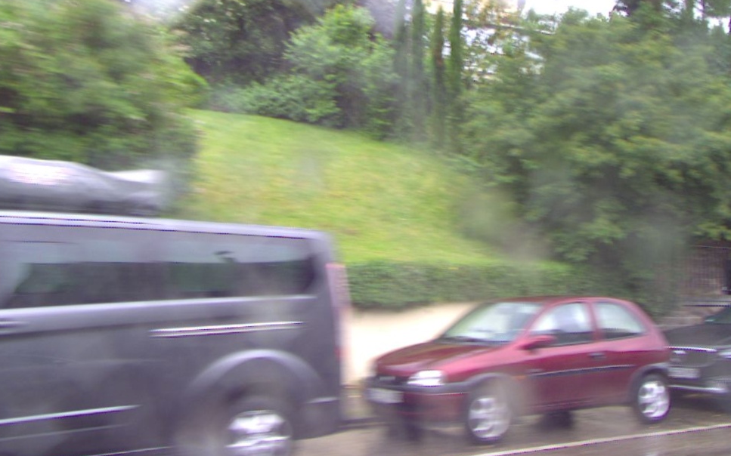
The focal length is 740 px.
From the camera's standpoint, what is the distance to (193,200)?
12612mm

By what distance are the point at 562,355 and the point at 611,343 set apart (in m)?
1.04

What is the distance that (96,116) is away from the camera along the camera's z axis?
9815 millimetres

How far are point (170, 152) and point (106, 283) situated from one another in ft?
19.2

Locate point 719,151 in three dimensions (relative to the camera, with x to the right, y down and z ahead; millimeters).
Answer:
(5582, -1154, 12110)

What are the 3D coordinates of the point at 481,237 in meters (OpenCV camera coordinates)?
(2.22, 0.18, 14.53)

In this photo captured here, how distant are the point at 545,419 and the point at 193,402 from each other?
16.3 ft

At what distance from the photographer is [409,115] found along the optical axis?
20738mm

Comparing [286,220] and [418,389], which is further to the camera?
[286,220]

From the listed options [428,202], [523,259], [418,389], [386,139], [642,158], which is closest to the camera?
[418,389]

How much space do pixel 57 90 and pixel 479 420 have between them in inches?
256

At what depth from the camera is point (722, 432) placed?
29.8 feet

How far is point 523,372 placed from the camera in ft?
24.3

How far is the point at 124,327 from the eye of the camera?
502 cm

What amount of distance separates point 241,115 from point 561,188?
1287 centimetres

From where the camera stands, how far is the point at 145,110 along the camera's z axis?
10.4m

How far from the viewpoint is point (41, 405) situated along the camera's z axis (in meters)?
4.69

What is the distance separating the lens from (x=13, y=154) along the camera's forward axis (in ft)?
30.9

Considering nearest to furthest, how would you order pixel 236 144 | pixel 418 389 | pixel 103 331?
pixel 103 331, pixel 418 389, pixel 236 144

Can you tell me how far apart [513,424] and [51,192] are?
5482 mm

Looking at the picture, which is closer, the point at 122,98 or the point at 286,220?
the point at 122,98

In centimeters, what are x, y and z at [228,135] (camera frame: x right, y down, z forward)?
(-344, -222, 1866)

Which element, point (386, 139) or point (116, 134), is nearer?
point (116, 134)
